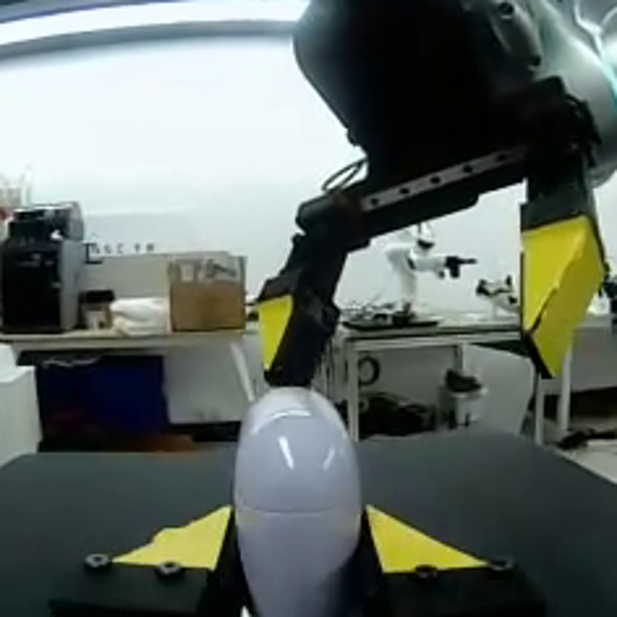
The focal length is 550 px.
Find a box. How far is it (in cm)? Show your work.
Location: (207, 286)
Opposite edges: (206, 254), (206, 330)
Apparent size = 330 - 254 = 76 px
True size: about 34.2 cm
Distance = focal length * true size / apparent size = 550 * 34.2 / 76 = 247.5 cm
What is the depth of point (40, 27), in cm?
257.3
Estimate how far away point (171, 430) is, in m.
3.082
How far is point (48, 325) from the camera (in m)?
2.549
